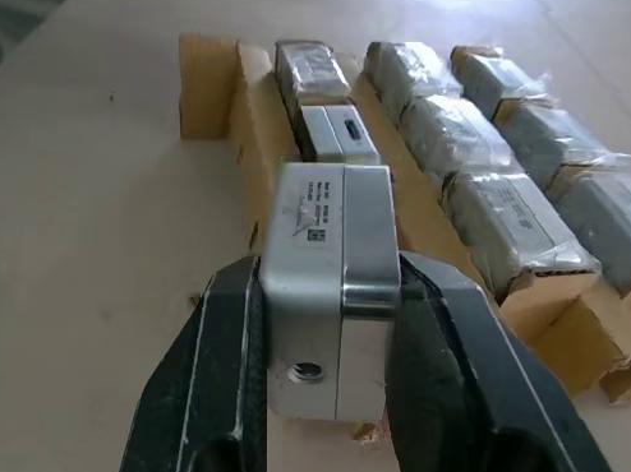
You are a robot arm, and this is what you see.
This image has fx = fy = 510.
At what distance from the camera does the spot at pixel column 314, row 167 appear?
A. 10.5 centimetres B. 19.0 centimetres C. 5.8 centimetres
A. 10.5 centimetres
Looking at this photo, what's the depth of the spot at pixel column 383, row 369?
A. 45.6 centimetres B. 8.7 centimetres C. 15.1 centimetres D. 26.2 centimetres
B. 8.7 centimetres
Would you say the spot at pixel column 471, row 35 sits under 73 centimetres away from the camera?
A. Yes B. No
A. Yes
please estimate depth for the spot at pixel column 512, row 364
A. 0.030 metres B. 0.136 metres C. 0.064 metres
C. 0.064 metres
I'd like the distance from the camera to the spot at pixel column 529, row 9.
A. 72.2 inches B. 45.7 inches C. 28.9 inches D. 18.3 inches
D. 18.3 inches
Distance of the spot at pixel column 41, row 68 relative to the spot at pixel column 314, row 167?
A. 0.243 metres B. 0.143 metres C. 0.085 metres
A. 0.243 metres
